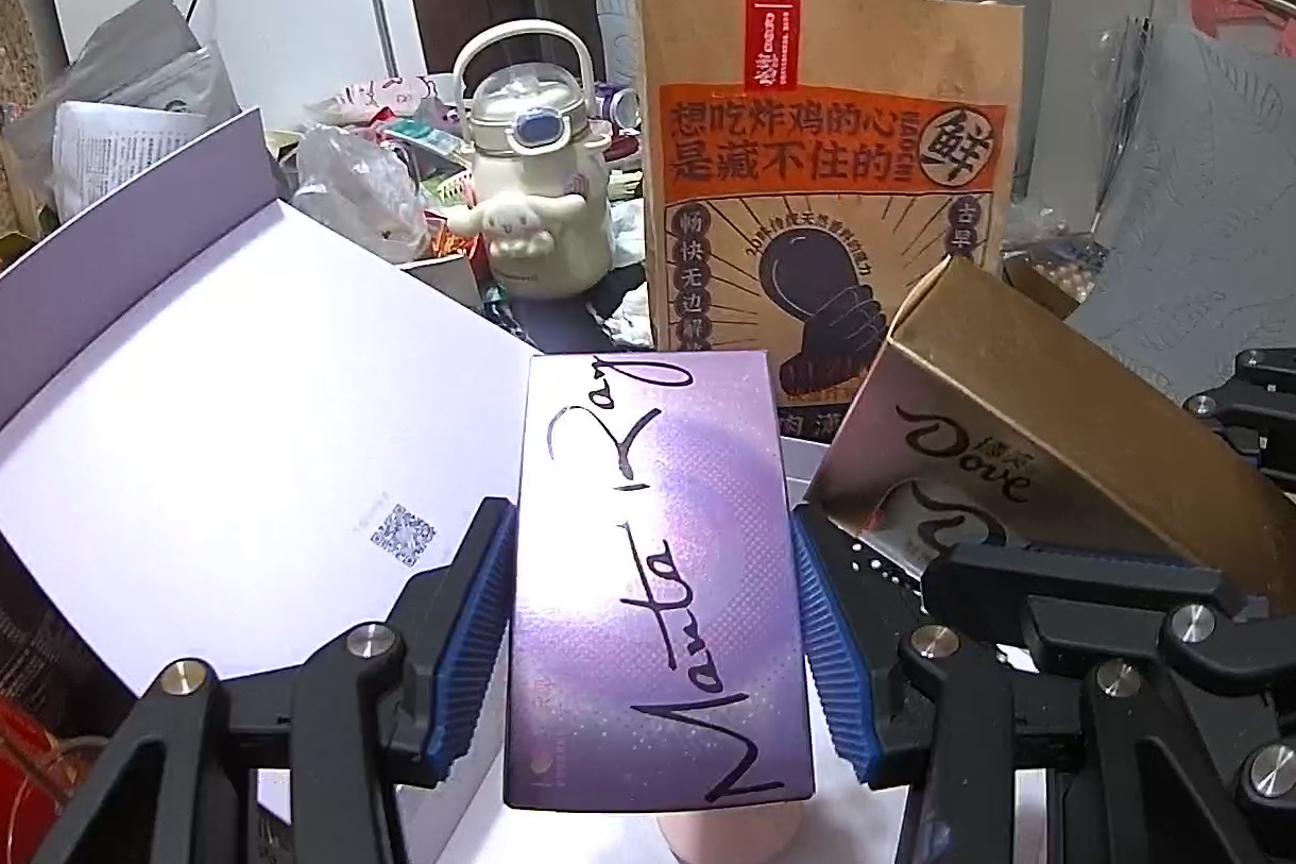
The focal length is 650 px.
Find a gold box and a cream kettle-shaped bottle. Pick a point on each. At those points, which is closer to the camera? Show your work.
Gold box: pixel (987, 401), depth ≈ 8.5 cm
Cream kettle-shaped bottle: pixel (532, 133), depth ≈ 39.0 cm
Comparison: 8.5 < 39.0
Closer: gold box
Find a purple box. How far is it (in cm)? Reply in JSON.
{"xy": [657, 622], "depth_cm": 10.1}
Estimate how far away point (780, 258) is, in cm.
25.6
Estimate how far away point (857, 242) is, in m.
0.250
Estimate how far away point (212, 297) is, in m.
0.254
